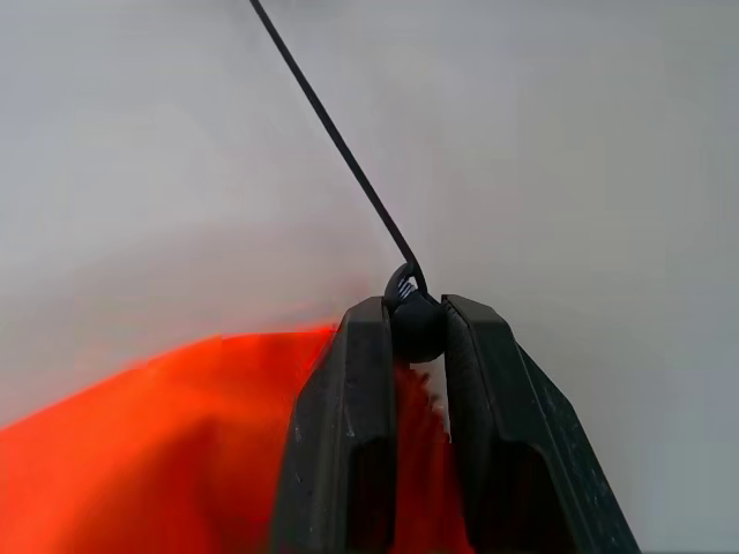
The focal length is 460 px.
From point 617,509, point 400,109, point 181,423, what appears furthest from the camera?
point 400,109

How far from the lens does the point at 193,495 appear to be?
8.1cm

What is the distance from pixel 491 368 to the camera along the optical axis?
2.72 inches

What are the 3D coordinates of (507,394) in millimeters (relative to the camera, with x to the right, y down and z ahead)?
(20, 17, 66)

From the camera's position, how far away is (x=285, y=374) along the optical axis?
99 millimetres

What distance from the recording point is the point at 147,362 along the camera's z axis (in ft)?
0.32

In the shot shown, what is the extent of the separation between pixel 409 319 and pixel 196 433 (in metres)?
0.04

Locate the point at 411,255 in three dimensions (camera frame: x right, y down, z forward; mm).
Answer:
(10, -6, 113)

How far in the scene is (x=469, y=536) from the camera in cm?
6.9

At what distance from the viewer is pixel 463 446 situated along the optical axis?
0.07m

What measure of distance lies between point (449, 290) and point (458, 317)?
1.00 inches

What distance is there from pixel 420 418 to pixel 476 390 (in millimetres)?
31

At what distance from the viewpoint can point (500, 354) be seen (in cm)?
7.2

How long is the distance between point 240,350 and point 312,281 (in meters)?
0.02

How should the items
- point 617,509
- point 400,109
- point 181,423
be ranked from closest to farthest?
point 617,509, point 181,423, point 400,109

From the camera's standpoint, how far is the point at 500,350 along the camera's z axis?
0.07 metres

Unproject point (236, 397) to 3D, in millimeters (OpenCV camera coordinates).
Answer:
(-26, 24, 91)

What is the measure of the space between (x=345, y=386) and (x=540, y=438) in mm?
27

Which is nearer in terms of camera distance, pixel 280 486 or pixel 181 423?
pixel 280 486

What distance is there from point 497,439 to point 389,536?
0.02m

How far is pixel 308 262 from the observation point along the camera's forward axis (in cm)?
11.2

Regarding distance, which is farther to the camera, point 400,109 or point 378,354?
point 400,109

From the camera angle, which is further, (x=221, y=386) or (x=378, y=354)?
(x=221, y=386)
